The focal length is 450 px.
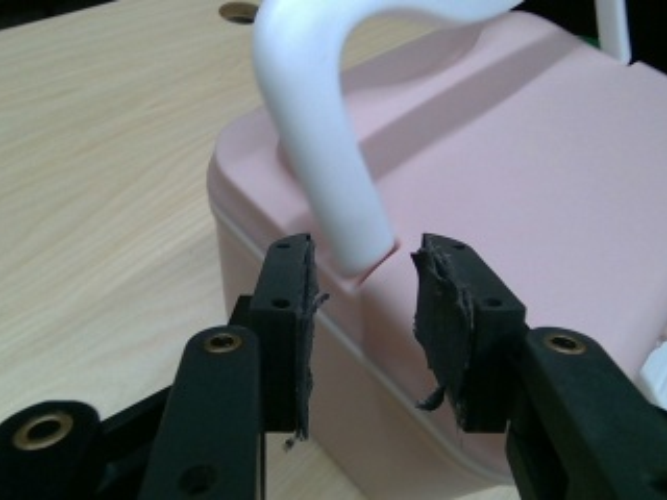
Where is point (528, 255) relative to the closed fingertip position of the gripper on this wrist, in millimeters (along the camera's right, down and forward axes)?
(52, -6, 26)

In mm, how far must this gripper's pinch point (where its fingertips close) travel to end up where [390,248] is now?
23

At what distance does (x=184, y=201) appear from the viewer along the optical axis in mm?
328

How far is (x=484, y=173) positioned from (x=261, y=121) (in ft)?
0.285

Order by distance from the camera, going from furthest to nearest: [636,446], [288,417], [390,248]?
[390,248] > [288,417] > [636,446]

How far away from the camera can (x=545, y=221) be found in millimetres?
158

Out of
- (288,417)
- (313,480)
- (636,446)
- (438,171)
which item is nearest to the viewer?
(636,446)

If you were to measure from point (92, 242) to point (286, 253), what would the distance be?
0.821 feet

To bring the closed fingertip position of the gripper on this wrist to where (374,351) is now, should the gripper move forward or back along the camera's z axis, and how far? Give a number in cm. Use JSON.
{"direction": "forward", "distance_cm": 2.5}

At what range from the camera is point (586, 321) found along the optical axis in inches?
4.87

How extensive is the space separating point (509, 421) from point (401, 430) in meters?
0.086

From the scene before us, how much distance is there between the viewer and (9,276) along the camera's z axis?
10.76 inches

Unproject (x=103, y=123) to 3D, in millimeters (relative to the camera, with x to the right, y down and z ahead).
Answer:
(-186, -102, 361)

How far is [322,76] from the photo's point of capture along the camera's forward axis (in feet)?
0.373

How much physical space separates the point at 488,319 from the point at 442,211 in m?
0.085

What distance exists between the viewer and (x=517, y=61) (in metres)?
0.214

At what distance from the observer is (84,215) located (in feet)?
1.007

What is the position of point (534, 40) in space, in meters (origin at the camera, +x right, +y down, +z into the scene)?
(0.101, -0.106, 0.228)

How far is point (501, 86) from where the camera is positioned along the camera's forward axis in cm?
20.1

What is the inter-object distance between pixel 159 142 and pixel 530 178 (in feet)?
0.950

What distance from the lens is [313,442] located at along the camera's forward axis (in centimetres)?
24.5

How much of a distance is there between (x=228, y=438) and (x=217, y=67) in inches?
17.02

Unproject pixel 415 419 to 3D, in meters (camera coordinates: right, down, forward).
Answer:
(0.024, 0.051, 0.135)

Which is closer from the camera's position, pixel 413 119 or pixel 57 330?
pixel 413 119

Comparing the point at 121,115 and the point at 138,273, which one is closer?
the point at 138,273

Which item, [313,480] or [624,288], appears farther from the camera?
[313,480]

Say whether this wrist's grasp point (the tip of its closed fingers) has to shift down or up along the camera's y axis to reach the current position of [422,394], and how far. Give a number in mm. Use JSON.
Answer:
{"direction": "down", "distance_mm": 31}
